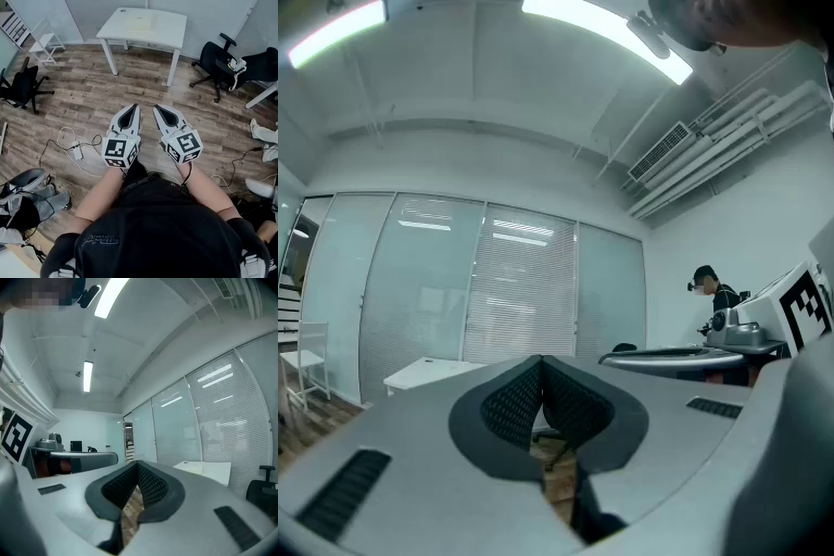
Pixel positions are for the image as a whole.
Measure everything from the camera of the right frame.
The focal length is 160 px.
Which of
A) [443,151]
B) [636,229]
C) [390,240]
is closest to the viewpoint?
[390,240]

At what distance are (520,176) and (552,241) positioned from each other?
0.910m

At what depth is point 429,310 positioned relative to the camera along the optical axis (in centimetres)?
118.8

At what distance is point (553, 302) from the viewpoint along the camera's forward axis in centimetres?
161.1

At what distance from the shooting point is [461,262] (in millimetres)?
1373

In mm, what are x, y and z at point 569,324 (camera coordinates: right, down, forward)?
(141, 465, 1624)

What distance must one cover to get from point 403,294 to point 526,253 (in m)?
1.254

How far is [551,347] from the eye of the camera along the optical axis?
1513 mm

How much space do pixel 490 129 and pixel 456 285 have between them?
2.170 metres

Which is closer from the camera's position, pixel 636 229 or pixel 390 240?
pixel 390 240

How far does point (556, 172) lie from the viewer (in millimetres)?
1950

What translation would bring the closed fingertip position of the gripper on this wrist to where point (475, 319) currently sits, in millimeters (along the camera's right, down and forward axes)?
(-712, 325, 1220)

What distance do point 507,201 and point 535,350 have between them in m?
1.569

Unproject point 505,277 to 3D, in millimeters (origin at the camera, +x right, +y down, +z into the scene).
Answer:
(-476, -5, 1497)

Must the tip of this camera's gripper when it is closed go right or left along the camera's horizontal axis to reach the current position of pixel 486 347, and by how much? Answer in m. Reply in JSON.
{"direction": "left", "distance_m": 0.611}

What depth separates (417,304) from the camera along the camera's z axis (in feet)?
3.784

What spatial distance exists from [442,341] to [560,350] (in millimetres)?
1106

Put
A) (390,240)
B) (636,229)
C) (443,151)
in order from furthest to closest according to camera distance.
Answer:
1. (636,229)
2. (443,151)
3. (390,240)

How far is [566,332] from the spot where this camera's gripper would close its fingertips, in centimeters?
156.6

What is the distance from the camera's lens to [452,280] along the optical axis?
131.2 cm

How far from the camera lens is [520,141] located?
1.859 metres

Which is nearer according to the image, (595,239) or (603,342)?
(603,342)

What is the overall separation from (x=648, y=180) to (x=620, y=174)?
31.34 inches

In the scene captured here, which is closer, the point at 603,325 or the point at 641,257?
the point at 603,325

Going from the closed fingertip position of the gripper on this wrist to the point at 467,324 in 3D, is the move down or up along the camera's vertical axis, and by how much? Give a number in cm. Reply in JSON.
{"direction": "down", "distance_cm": 36.2}

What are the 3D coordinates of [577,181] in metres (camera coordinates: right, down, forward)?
(0.321, -1.300, 2.039)

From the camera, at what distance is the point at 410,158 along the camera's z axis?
4.220 feet
